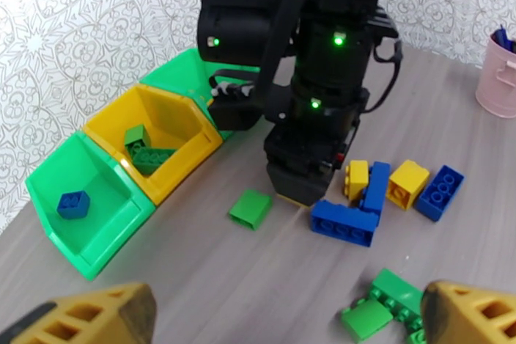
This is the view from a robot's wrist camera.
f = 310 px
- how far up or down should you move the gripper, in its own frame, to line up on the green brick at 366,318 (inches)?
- You'd move 5.1 in down.
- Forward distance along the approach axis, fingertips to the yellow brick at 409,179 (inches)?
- Roughly 7.9 in.
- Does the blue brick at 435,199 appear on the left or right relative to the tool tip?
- Right, no doubt.
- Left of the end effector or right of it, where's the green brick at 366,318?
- Should be right.
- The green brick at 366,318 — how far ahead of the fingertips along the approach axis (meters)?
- 0.071 m along the approach axis.
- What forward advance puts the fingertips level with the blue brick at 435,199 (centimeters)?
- Around 18.7 cm forward.
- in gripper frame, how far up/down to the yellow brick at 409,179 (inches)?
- Shift 3.1 in down.
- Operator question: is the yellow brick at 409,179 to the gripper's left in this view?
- no
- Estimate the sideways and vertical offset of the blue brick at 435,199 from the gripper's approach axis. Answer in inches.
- Move 6.6 in right and 3.8 in down.
